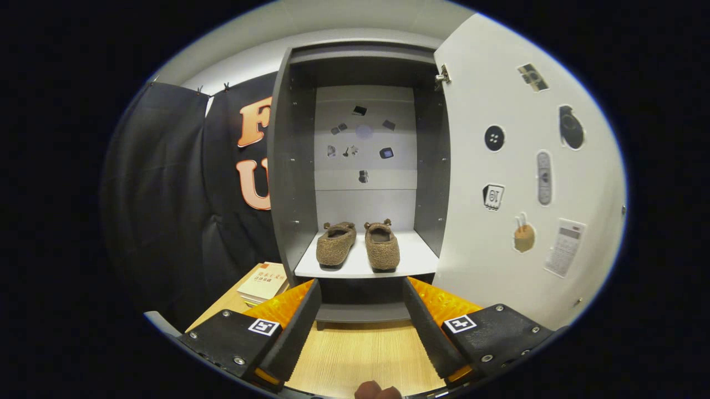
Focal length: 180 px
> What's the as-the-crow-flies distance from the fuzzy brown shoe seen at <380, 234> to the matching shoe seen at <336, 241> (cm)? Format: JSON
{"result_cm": 11.9}
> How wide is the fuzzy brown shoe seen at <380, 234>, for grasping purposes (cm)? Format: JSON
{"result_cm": 6.4}
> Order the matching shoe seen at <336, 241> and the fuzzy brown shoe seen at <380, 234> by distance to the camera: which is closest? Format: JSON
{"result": "matching shoe"}
